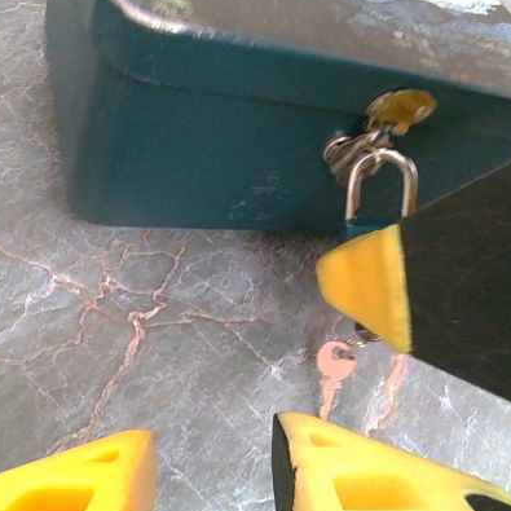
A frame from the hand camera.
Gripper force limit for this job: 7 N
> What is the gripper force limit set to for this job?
The gripper force limit is 7 N.
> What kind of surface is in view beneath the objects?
It is a grey, stone-like surface that resembles marble.
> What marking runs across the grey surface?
Reddish-brown and white veins
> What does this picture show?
A worn dark teal metal box with a brass-coloured latch and a padlock sits on a veined grey surface near a copper-coloured key, with yellow and black gripper parts in view.
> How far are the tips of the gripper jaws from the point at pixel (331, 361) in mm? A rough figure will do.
111 millimetres
